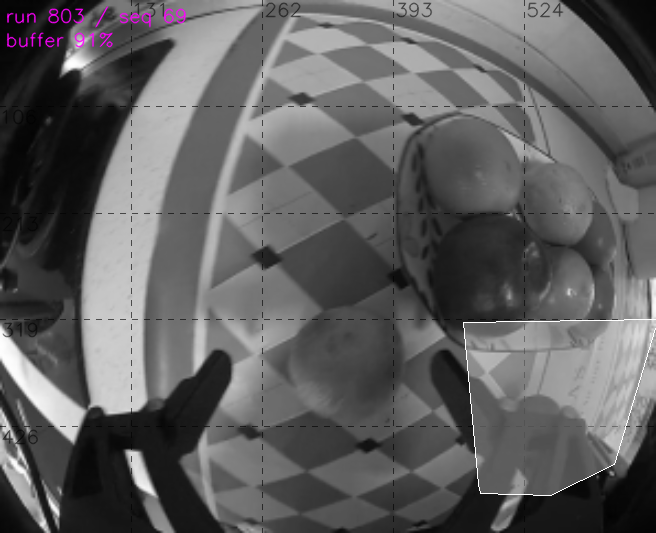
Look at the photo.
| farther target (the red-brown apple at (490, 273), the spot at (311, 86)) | spot at (311, 86) |
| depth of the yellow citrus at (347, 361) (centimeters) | 10.0 |
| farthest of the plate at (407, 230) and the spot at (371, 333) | plate at (407, 230) |
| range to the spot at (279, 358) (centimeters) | 14.8 |
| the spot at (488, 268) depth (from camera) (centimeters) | 9.2 |
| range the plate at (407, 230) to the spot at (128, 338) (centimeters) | 20.6 |
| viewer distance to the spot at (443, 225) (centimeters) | 14.6 |
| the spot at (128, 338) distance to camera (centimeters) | 14.1 |
